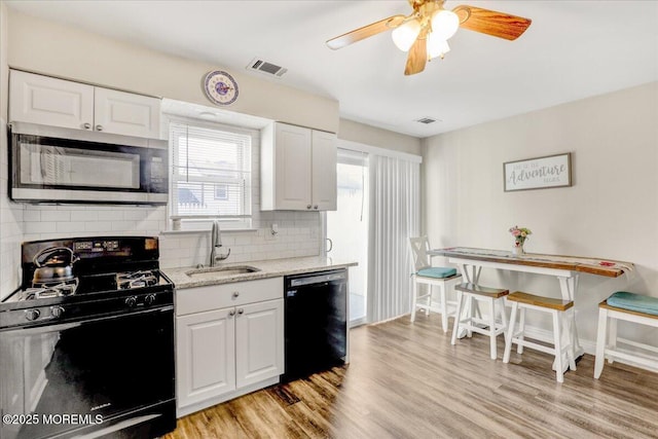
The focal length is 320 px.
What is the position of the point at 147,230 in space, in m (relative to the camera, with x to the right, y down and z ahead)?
(-1.38, 0.09, 2.45)

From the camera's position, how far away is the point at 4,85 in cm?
178

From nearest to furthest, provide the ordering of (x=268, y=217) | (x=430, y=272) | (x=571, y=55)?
(x=571, y=55)
(x=268, y=217)
(x=430, y=272)

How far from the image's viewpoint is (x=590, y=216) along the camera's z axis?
3.16 meters

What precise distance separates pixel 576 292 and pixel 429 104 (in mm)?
2412

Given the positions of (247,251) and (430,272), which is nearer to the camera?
(247,251)

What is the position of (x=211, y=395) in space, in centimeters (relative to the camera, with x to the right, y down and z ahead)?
(-80, 119, 218)

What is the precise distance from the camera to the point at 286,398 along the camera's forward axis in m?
2.36

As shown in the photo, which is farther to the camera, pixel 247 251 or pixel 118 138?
pixel 247 251

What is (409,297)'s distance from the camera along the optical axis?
445 cm

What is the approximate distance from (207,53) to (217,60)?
100mm

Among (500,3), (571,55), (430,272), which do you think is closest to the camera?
(500,3)

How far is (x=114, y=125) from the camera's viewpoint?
2.13 m

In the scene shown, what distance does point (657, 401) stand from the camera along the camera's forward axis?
231 centimetres

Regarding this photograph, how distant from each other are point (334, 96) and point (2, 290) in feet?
9.17

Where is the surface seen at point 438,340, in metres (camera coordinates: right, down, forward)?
(1.18, 1.30, 3.45)

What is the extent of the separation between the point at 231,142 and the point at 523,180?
3.18 meters

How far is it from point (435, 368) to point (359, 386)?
754mm

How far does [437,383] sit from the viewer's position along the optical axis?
101 inches

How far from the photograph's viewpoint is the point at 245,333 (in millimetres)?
2320

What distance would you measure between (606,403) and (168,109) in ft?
12.9

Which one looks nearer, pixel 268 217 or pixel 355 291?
pixel 268 217

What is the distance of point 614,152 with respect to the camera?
302 centimetres
